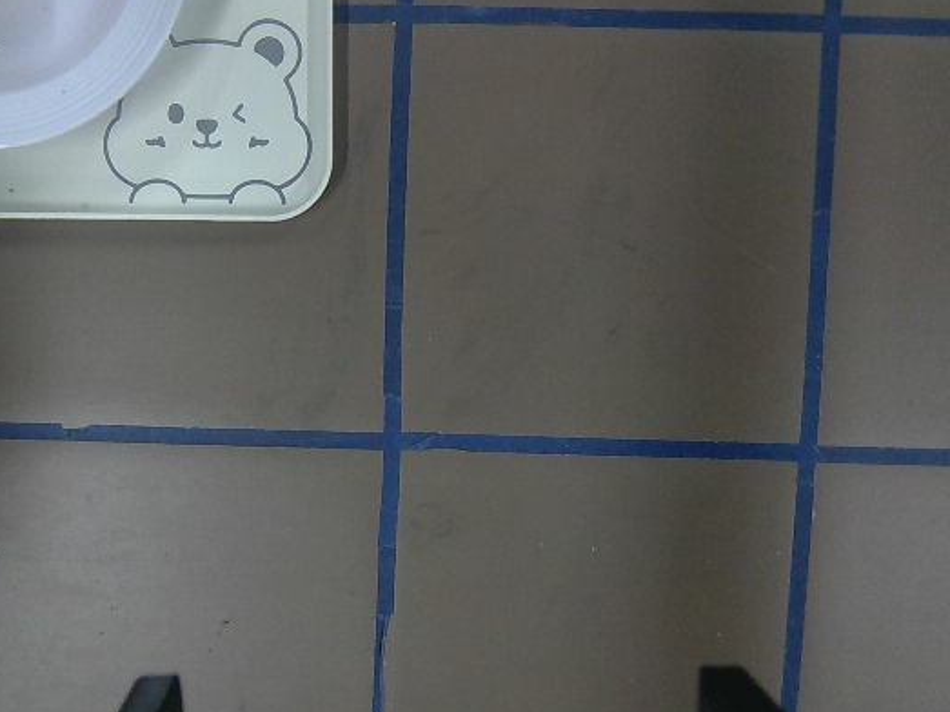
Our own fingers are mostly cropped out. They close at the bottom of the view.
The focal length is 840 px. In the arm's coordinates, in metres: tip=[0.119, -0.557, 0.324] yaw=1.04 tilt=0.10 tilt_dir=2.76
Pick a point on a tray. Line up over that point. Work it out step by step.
Tray: pixel (220, 138)
Where the gripper would land: (404, 480)
Gap right in the picture ≈ -0.100 m
Gap up in the picture ≈ 0.194 m
Picture right, in the arm's axes = (cos(yaw), sin(yaw)) = (cos(1.04), sin(1.04)) = (0.506, 0.862)
Picture up, in the arm's axes = (-sin(yaw), cos(yaw)) = (-0.862, 0.506)
Move = gap right × picture right + gap up × picture up = -0.100 × (0.506, 0.862) + 0.194 × (-0.862, 0.506) = (-0.218, 0.012) m
New position = tip + move = (0.119, -0.557) + (-0.218, 0.012) = (-0.099, -0.545) m
Distance to move = √((-0.218)² + 0.012²) = 0.218 m
Lined up before the move (within 0.02 m)? 0.218 ≥ 0.02, so no
